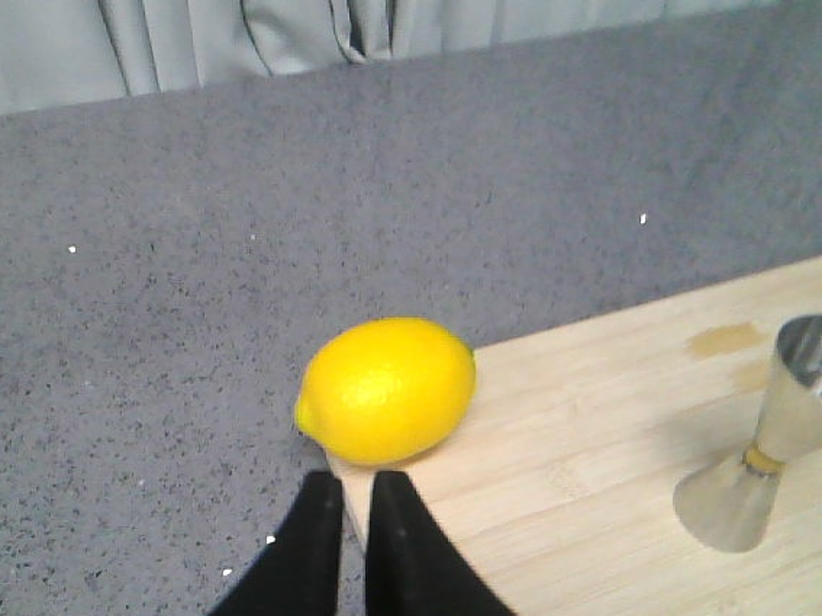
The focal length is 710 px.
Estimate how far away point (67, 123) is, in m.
0.559
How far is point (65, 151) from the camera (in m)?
0.536
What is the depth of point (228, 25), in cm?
57.0
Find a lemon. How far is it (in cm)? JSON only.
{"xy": [389, 387], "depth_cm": 30.7}
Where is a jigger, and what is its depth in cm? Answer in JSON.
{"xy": [724, 503], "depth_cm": 31.8}
